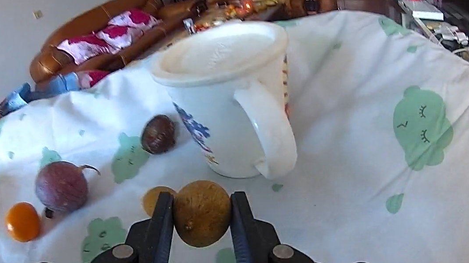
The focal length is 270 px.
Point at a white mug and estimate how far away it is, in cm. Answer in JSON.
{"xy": [224, 76], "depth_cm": 15.0}
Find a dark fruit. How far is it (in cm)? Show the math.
Pixel: (158, 134)
Edge pixels: (157, 115), (158, 153)
Apparent span = √((158 − 157)² + (153 − 115)²) = 38 px
Physical span ≈ 3.8 cm
Depth = focal length × physical span ÷ apparent span = 270 × 3.8 ÷ 38 = 27.0 cm
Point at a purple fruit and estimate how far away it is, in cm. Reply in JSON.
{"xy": [60, 181], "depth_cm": 21.0}
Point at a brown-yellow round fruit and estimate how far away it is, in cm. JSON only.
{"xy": [202, 205], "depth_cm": 10.8}
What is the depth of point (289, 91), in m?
0.26
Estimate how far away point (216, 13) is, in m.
2.12
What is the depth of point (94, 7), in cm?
297.7
